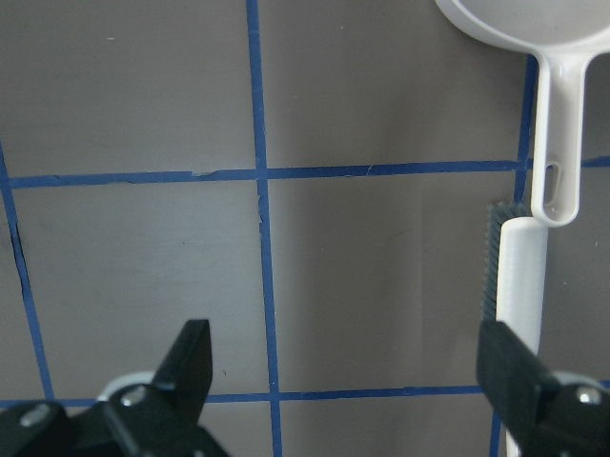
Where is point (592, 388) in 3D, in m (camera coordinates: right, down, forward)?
(0.065, 0.037, 0.100)

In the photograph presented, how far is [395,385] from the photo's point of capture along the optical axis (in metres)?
0.447

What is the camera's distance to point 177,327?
0.438 metres

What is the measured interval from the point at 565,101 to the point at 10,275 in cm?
51.3

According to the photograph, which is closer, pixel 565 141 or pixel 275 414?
pixel 565 141

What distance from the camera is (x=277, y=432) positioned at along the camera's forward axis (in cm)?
45.8

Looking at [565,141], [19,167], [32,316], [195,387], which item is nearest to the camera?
[195,387]

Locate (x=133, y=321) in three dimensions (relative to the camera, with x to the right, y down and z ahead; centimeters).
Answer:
(-17.4, 9.3, 43.7)

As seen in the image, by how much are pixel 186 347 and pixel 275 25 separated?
33.0 cm

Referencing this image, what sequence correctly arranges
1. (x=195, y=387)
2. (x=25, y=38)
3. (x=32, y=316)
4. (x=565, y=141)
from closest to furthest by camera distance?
(x=195, y=387) < (x=565, y=141) < (x=25, y=38) < (x=32, y=316)

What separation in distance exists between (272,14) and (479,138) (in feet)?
0.701

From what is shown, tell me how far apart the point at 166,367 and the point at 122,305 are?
0.359m

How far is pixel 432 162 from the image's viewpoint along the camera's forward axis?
1.329ft

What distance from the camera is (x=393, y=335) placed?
1.435ft

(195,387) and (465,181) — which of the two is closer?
(195,387)

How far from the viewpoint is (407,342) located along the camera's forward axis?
438mm

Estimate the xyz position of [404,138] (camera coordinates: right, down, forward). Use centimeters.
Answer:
(8.7, -8.1, 40.1)

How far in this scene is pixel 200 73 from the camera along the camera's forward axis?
15.20 inches

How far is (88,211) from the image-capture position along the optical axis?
0.414 metres

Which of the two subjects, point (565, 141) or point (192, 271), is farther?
point (192, 271)

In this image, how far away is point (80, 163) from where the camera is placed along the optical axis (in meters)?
0.404

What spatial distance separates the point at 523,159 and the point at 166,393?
394 millimetres

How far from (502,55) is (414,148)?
4.34 inches
